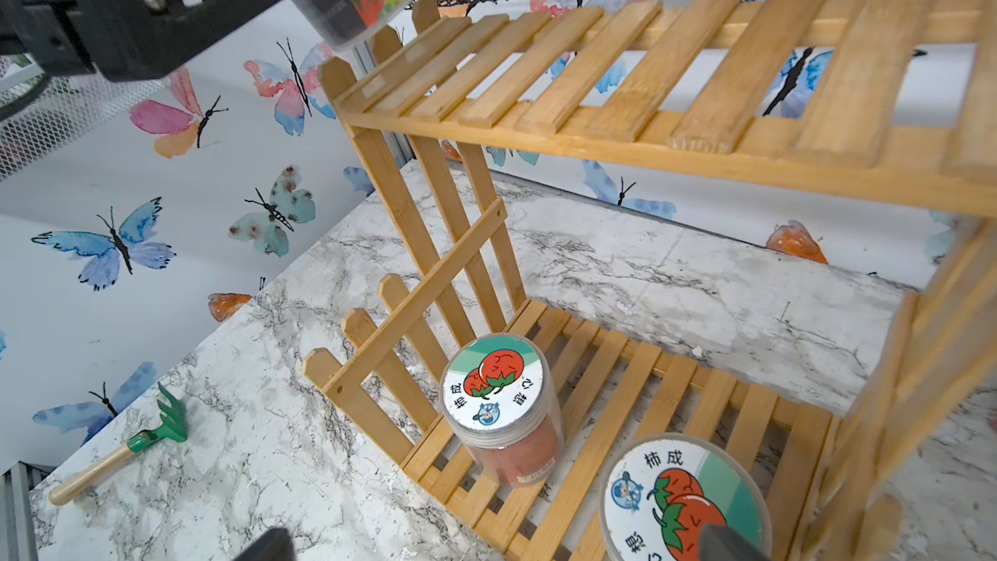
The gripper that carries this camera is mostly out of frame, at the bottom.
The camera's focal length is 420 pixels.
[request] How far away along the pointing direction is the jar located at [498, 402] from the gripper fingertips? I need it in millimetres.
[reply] 176mm
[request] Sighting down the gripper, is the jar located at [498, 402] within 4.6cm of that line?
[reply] No
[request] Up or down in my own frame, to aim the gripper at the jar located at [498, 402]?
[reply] Down
